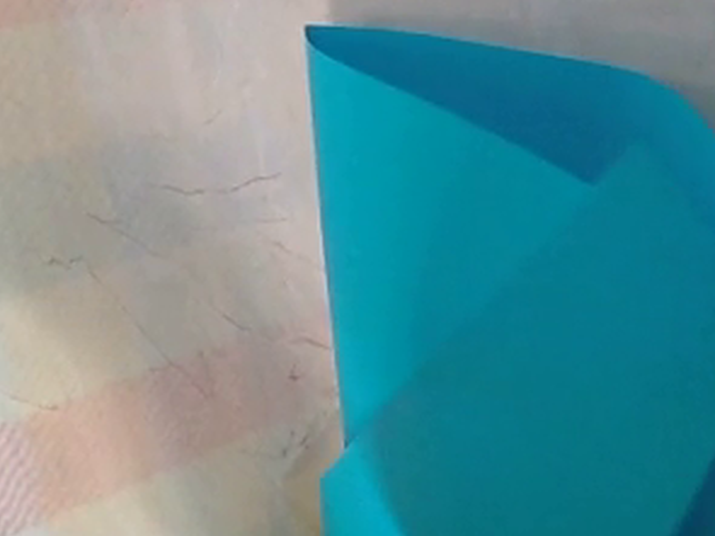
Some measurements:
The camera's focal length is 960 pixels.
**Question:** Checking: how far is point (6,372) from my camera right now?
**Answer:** Around 32.8 cm.

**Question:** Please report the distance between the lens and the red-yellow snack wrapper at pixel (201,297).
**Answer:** I don't see a red-yellow snack wrapper.

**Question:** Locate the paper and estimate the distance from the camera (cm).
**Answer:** (587,391), 7.5 cm

